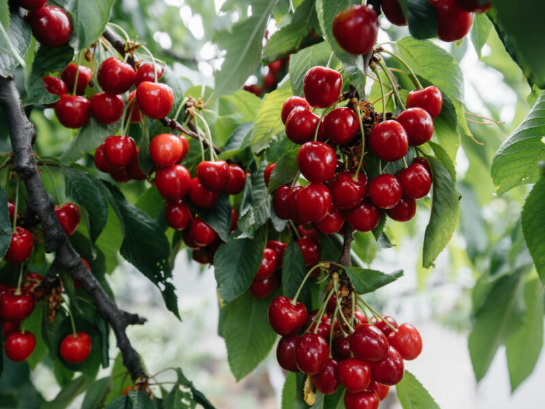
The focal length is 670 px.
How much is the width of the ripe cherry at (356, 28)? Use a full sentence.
The span of the ripe cherry at (356, 28) from edge to edge is 0.023 m.
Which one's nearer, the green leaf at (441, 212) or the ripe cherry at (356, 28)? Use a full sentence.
Measured from the camera, the closer of the green leaf at (441, 212) and the ripe cherry at (356, 28) is the ripe cherry.
